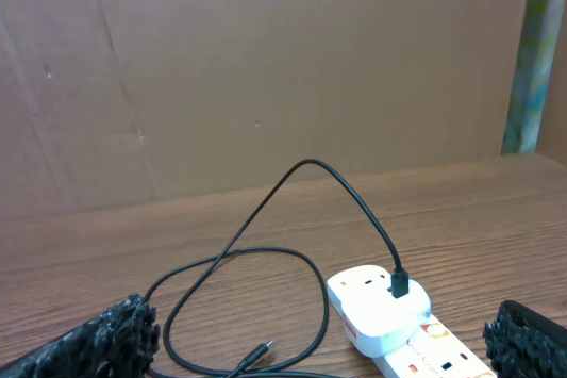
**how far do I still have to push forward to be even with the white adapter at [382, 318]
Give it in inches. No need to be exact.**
5 inches

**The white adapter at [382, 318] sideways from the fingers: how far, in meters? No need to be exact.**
Right by 0.04 meters

